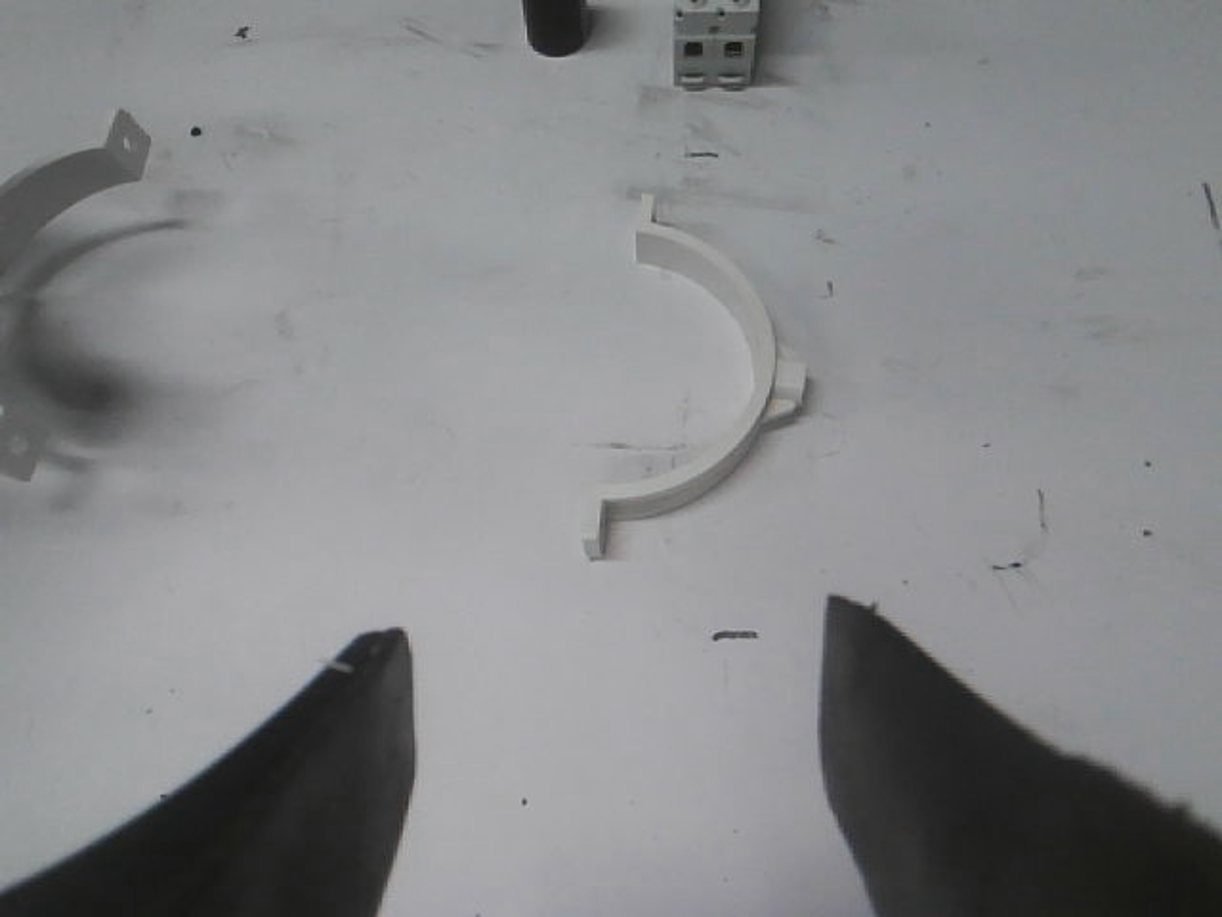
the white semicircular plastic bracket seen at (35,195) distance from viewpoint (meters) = 0.38
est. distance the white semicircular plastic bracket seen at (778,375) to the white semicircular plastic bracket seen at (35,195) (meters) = 0.30
